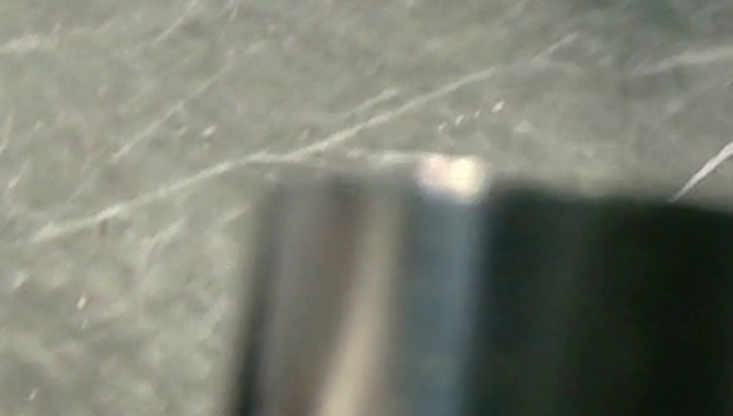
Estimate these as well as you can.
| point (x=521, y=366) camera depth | 8.0 centimetres |
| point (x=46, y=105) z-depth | 51.8 centimetres |
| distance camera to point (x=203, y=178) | 46.7 centimetres |
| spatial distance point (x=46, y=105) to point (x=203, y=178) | 10.5 centimetres |
